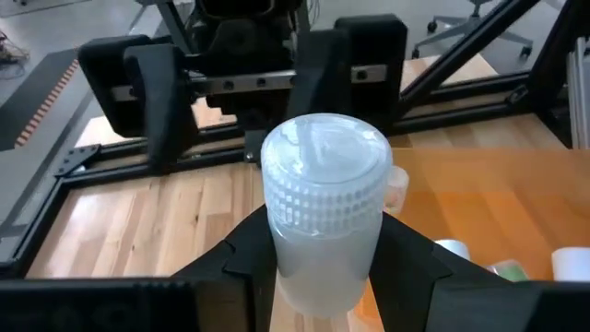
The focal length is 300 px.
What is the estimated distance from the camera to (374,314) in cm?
29.1

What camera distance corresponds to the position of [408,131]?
0.430 m

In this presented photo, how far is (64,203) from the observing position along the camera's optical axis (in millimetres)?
463

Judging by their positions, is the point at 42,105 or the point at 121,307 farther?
the point at 42,105

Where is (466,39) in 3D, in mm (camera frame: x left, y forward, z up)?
(-195, 342, 150)

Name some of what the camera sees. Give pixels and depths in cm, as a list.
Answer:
- white pill bottle (322, 217): 7.1 cm

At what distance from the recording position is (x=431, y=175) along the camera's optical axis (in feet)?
1.168

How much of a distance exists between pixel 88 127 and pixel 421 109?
0.601m

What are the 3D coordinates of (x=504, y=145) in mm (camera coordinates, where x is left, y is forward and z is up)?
(-276, 393, 31)

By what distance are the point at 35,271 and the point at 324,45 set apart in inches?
18.78

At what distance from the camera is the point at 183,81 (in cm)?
16.2

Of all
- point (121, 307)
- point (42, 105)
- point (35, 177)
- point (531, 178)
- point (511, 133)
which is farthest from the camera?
point (42, 105)

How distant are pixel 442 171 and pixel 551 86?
19.9 cm

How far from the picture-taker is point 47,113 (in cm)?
232.1

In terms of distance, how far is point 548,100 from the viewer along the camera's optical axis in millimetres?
402

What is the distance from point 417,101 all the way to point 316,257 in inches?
14.44

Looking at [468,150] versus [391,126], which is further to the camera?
[391,126]

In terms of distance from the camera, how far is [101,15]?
137.07 inches
